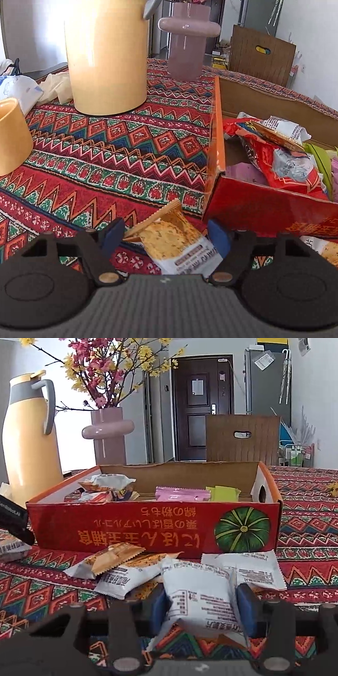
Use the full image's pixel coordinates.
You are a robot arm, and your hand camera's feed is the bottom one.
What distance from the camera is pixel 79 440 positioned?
2992 mm

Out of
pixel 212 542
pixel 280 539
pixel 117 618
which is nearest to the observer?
pixel 117 618

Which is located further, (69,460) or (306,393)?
(69,460)

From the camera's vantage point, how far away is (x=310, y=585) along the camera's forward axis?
21.0cm

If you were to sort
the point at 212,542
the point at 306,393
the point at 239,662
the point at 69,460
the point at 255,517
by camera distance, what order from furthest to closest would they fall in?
the point at 69,460 > the point at 306,393 > the point at 212,542 > the point at 255,517 > the point at 239,662

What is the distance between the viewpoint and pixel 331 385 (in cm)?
134.7

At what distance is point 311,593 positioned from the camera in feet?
0.655

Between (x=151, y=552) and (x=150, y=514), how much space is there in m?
0.048

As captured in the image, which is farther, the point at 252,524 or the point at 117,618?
the point at 252,524

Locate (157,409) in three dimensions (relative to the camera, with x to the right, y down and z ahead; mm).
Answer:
(-212, -1583, 3925)

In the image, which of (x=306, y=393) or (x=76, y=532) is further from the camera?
(x=306, y=393)

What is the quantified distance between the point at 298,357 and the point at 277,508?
8.954 feet

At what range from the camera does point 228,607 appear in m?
0.118

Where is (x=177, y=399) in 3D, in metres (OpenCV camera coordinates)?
(0.114, -2.088, 4.651)

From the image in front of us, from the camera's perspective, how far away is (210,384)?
4451mm

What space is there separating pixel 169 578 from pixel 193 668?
3.08 inches

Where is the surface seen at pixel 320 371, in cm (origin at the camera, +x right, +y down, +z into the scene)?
(111.0, -108.4, 150.8)

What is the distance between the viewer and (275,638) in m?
0.062

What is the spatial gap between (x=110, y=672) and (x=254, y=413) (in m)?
3.268

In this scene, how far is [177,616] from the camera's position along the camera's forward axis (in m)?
0.110

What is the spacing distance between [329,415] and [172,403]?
3.588 m

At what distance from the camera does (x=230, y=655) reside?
151 mm

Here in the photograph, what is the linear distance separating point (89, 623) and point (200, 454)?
500.1 centimetres
